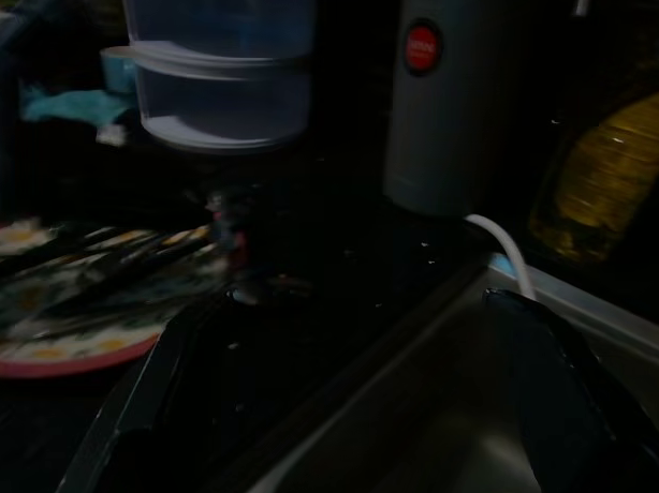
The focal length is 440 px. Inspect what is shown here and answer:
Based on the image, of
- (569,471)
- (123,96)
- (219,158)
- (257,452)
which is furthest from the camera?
(123,96)

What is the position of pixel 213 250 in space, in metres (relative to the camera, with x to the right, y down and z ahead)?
(-0.092, 0.003, 0.340)

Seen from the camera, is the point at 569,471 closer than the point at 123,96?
Yes

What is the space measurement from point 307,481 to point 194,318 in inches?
9.03

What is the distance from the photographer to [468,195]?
439 millimetres

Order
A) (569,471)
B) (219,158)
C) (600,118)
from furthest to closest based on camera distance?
1. (219,158)
2. (600,118)
3. (569,471)

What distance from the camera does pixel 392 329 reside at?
0.330m

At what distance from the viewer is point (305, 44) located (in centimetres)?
54.0

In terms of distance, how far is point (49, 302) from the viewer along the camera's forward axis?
28.1 centimetres

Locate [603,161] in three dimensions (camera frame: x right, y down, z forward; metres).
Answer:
(0.246, -0.077, 0.388)

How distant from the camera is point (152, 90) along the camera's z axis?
0.566m

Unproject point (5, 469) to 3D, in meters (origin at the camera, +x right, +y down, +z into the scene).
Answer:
(-0.147, 0.102, 0.196)

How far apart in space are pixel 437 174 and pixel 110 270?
30.1 cm

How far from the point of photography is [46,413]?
0.722ft

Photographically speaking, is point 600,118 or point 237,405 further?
point 600,118

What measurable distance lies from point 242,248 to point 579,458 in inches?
11.44

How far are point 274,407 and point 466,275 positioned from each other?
233mm

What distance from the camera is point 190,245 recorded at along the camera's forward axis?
0.338 meters

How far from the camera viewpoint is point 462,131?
0.396 meters

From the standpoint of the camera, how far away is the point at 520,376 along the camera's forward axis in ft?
0.292

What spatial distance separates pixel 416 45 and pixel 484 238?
0.642 ft

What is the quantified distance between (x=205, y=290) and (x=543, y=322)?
25.3 cm

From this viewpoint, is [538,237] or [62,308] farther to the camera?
[538,237]
